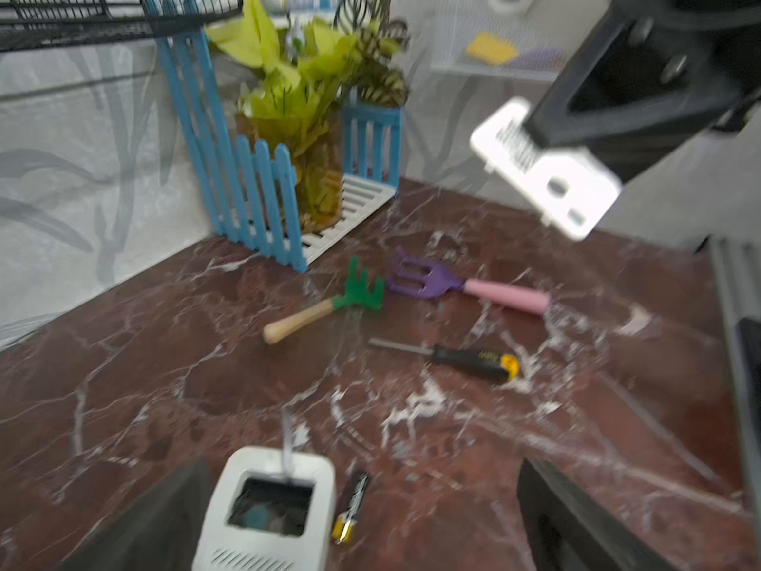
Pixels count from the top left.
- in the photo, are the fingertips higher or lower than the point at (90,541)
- higher
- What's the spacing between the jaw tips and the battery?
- 0.191 metres
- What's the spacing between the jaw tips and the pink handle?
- 0.382 metres
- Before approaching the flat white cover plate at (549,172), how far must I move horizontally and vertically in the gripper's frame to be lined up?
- 0.077 metres right / 0.068 metres up
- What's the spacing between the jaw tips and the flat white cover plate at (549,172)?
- 0.129 metres
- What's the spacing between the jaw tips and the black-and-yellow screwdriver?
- 0.279 metres
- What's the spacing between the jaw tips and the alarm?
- 0.185 metres
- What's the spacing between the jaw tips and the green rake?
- 0.354 metres
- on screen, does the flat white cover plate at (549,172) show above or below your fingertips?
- above
